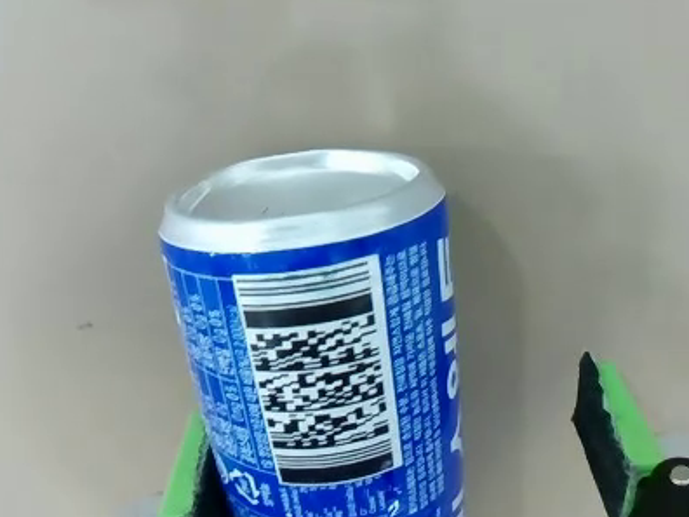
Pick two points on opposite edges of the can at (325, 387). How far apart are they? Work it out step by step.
True size ≈ 4.6 cm
Opposite edges: (202, 406), (456, 367)
Apparent size = √((456 − 202)² + (406 − 367)²) = 257 px
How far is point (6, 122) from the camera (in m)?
0.134
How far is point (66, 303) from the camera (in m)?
0.148
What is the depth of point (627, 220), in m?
0.146
